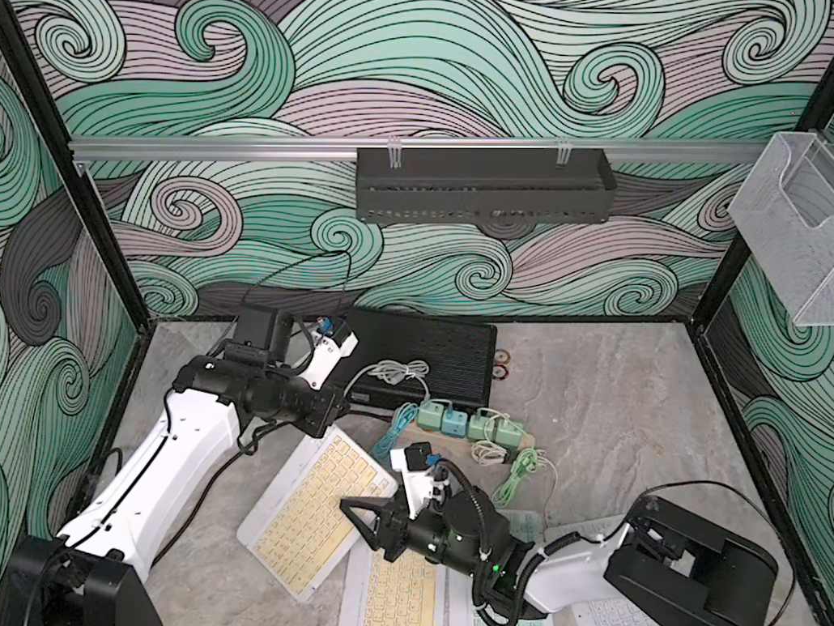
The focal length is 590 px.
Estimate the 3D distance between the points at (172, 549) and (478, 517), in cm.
53.6
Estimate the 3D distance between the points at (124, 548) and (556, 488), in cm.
72.2
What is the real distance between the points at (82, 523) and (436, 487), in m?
0.415
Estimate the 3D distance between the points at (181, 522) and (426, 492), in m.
0.439
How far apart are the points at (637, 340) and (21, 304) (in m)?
1.105
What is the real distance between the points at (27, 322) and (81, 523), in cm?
58.0
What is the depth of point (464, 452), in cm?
100.0
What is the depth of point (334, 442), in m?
0.822
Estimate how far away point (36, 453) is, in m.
0.924
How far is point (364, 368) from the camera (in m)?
0.852
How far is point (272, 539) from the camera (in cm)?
87.0
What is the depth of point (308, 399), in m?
0.722
